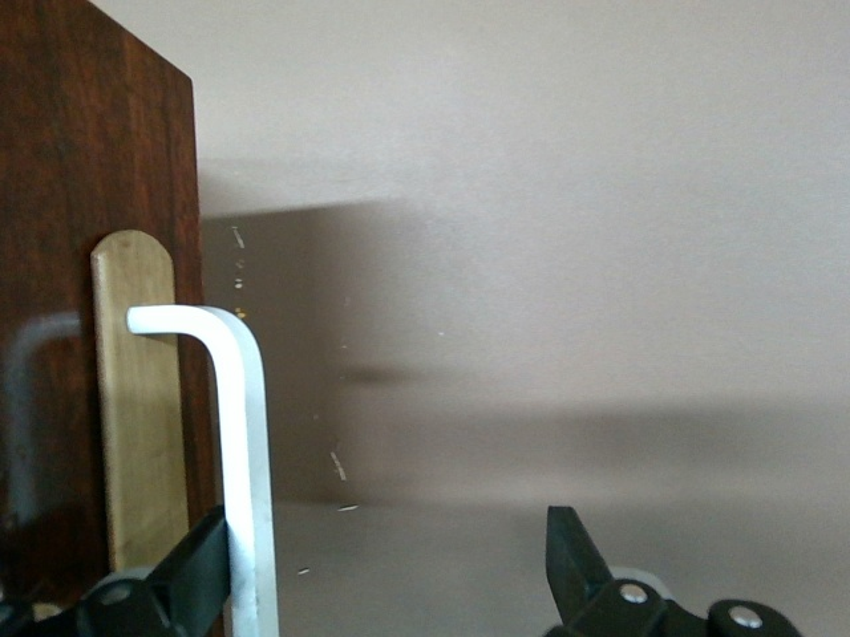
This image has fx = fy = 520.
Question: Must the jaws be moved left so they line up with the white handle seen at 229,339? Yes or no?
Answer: yes

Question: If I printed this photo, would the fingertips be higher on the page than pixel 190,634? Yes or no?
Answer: yes

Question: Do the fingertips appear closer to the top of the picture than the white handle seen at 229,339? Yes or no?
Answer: no

